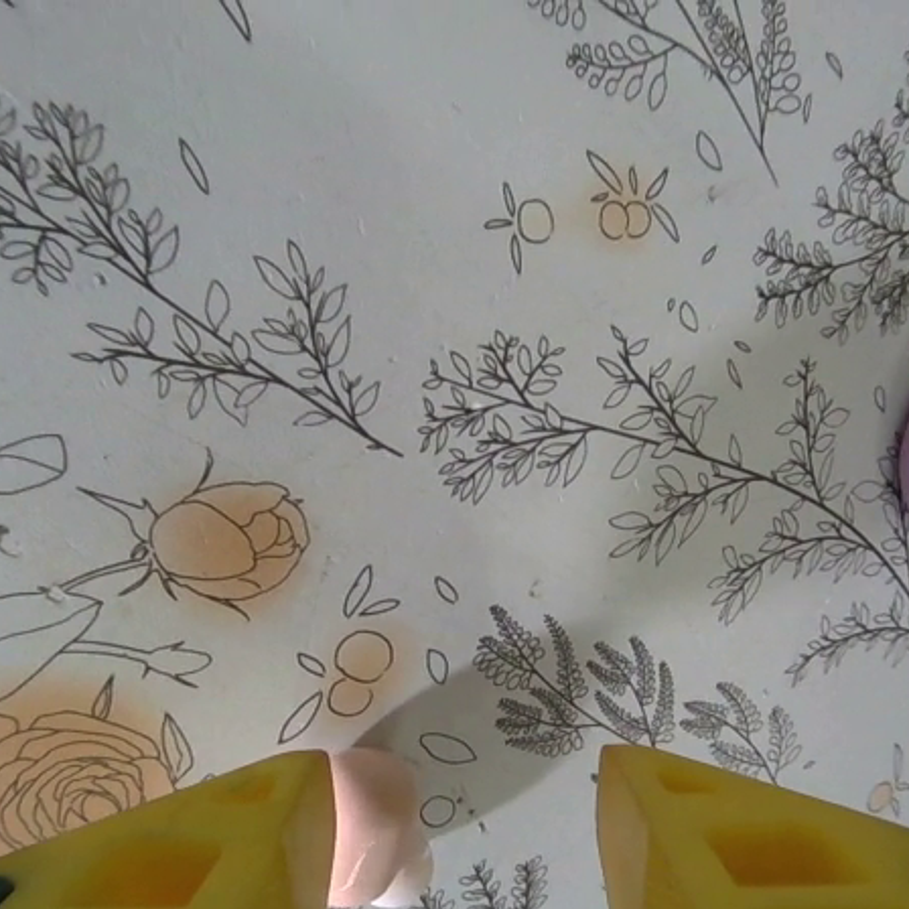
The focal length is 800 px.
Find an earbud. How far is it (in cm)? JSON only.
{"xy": [368, 822], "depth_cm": 10.7}
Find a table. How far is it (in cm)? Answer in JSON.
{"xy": [414, 305], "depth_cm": 10.2}
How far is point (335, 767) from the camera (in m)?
0.11
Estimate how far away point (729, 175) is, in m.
0.12
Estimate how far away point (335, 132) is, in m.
0.09
